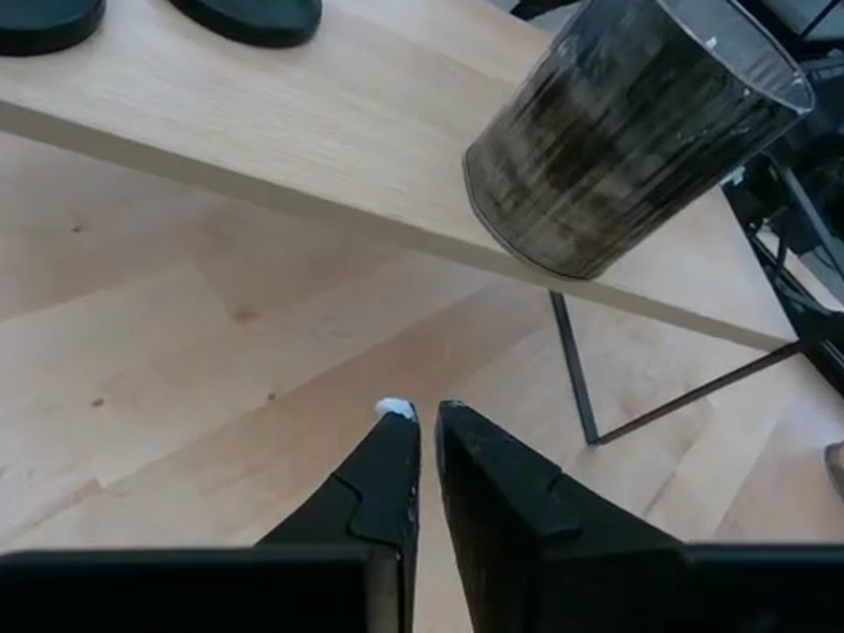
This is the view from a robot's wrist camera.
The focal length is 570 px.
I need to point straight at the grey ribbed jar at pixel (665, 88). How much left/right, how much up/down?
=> It needs 7.5 centimeters to the right and 6.3 centimeters up.
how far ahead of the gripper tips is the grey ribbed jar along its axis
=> 8.1 centimeters along the approach axis.
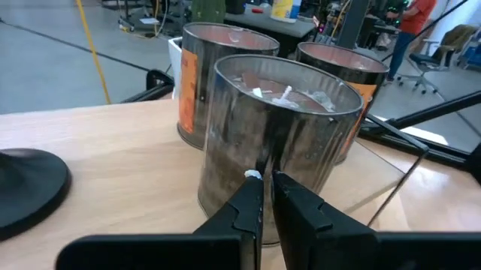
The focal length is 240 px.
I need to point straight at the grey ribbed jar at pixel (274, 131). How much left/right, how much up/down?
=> It needs 0.3 centimeters to the right and 2.4 centimeters up.
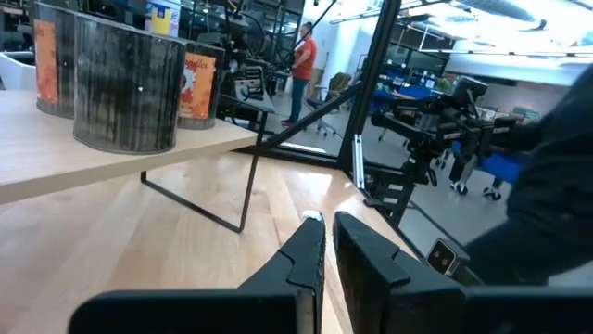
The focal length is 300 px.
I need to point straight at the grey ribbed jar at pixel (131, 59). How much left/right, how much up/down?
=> It needs 12.4 centimeters to the left and 5.7 centimeters up.
